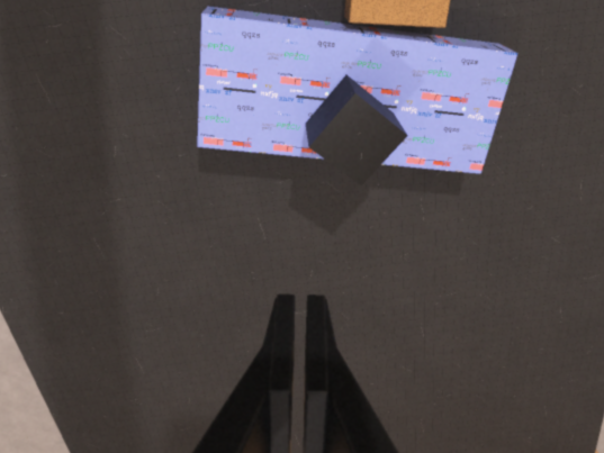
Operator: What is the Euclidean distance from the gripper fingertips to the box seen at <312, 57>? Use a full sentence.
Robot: The straight-line distance between the gripper tips and the box seen at <312, 57> is 26.6 cm.
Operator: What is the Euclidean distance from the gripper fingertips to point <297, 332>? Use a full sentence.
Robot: The straight-line distance between the gripper tips and point <297, 332> is 41.4 cm.
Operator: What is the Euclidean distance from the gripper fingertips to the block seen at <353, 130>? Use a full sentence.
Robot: The straight-line distance between the gripper tips and the block seen at <353, 130> is 22.3 cm.
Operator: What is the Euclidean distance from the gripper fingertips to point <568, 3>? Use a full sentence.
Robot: The straight-line distance between the gripper tips and point <568, 3> is 38.0 cm.
